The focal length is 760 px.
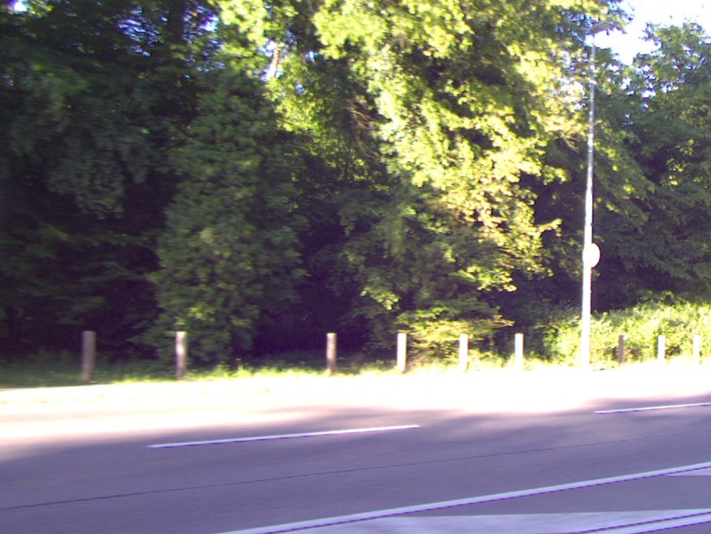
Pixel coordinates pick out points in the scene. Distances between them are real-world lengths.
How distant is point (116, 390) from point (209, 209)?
5543 millimetres

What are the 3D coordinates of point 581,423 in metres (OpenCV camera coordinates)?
(2.83, 1.88, 9.19)

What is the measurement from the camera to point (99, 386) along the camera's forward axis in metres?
13.6

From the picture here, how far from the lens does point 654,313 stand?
23249 millimetres

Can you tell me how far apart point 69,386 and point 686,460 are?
33.4ft

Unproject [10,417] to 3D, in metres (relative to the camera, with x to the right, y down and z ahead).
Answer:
(-3.85, 1.65, 9.23)

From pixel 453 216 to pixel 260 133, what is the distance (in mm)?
4821

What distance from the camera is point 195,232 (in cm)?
1649

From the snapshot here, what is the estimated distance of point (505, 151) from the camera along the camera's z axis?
712 inches

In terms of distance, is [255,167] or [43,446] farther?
[255,167]

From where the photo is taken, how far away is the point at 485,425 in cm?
891

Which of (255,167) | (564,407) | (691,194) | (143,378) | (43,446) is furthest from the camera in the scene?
(691,194)

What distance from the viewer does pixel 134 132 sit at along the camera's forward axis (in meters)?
17.7

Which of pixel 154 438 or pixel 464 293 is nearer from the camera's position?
pixel 154 438

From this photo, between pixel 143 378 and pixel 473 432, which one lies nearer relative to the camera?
pixel 473 432

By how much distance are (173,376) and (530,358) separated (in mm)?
9562

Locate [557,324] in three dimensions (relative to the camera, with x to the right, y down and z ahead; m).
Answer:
(5.84, 1.58, 21.43)

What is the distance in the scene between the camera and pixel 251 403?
10449 mm

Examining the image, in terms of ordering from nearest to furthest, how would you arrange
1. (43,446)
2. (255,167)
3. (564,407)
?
(43,446)
(564,407)
(255,167)

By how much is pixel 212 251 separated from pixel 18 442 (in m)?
8.83

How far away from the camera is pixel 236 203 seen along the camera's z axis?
1749 centimetres

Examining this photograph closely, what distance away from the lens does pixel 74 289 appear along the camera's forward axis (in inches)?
719

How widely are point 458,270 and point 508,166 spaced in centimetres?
281
